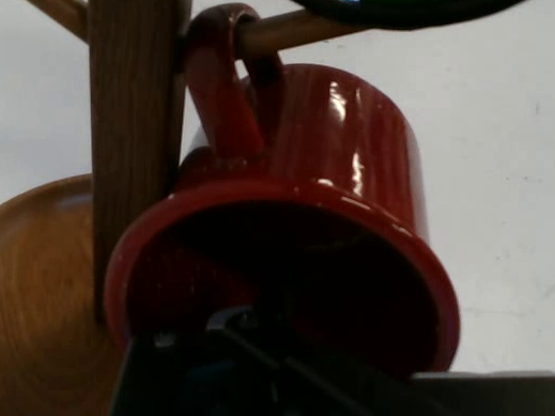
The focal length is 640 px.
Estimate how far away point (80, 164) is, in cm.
34.3
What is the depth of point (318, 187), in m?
0.160
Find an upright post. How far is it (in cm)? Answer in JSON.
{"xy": [137, 63], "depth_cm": 17.5}
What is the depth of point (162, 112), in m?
0.186
